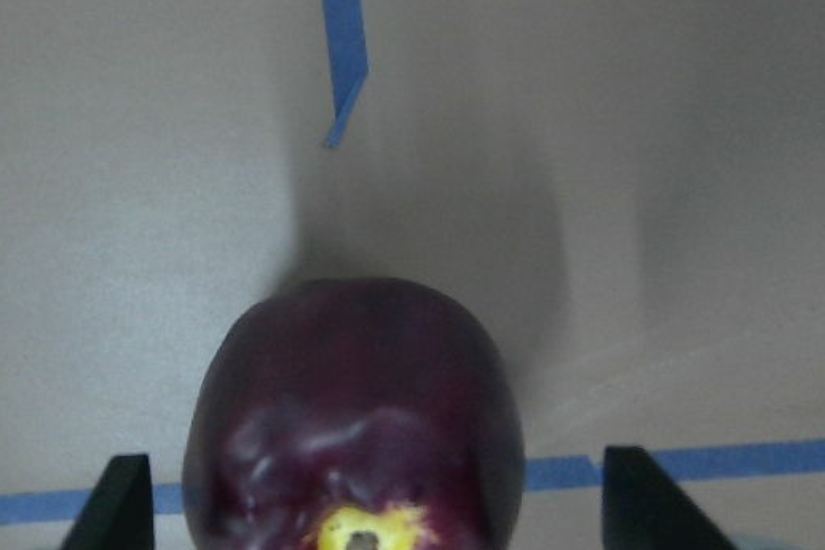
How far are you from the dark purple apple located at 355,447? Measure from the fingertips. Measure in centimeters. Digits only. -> 1.4
